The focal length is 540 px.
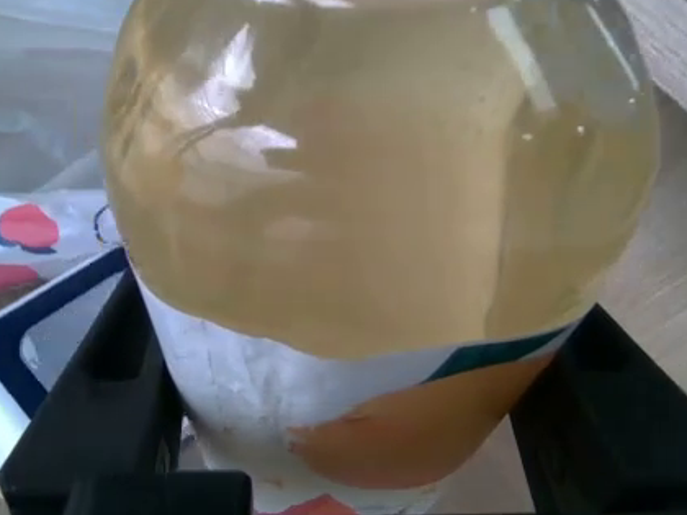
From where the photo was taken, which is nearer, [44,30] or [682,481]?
[682,481]

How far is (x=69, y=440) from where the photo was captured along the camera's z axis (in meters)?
0.072

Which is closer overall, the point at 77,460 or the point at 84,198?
the point at 77,460

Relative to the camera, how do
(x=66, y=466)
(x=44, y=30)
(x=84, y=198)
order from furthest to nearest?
(x=44, y=30) → (x=84, y=198) → (x=66, y=466)

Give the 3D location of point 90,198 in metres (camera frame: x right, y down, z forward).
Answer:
(-0.122, -0.029, 0.243)

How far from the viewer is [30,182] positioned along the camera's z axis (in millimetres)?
315

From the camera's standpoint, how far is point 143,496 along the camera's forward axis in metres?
0.064

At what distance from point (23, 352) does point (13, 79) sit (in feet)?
0.761

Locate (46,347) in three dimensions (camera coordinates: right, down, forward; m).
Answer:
(-0.127, 0.039, 0.216)

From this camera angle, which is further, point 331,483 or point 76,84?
point 76,84

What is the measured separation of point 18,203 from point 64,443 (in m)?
0.193

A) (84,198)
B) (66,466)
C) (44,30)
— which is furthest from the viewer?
(44,30)

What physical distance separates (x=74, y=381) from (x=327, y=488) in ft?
0.146

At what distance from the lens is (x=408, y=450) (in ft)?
0.269

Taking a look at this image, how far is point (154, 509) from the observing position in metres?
0.063

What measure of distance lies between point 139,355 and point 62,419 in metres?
0.017

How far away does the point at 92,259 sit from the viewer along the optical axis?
249mm

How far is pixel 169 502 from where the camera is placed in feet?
0.209

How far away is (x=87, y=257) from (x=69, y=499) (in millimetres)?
211

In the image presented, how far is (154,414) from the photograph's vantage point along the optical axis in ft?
0.254

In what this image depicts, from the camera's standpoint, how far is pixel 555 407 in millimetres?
85

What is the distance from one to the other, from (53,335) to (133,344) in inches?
6.24

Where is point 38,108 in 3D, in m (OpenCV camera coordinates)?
(-0.215, -0.105, 0.349)
